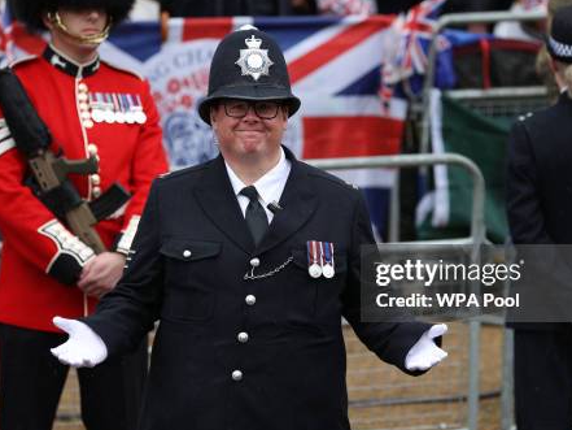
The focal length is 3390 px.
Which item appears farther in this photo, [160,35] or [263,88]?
[160,35]

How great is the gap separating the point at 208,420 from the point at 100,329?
44 cm

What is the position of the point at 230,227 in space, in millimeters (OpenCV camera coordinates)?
(-166, 39, 10126)

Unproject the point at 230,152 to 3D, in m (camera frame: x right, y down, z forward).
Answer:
(-0.17, -0.19, 10.21)

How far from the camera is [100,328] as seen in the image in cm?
989

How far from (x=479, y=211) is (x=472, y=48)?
609 cm

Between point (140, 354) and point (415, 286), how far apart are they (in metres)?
1.72

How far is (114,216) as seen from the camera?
41.6ft

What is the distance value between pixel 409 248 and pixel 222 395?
191 inches

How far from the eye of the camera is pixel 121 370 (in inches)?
490

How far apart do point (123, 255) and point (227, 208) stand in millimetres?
2358

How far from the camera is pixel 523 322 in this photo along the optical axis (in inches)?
515

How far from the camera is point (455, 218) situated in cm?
2002

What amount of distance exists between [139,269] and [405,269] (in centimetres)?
397

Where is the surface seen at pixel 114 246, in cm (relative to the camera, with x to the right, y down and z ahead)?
(-64, 12, 1265)

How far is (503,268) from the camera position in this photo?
572 inches

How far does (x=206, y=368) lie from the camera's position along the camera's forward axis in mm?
10034

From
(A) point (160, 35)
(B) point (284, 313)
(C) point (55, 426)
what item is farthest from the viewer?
(A) point (160, 35)

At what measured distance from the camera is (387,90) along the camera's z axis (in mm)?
20464

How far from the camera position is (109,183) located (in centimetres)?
1275

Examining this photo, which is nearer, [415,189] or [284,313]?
[284,313]

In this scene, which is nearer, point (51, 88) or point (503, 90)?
point (51, 88)

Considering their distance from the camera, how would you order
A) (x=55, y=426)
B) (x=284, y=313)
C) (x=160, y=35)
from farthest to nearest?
(x=160, y=35) > (x=55, y=426) > (x=284, y=313)
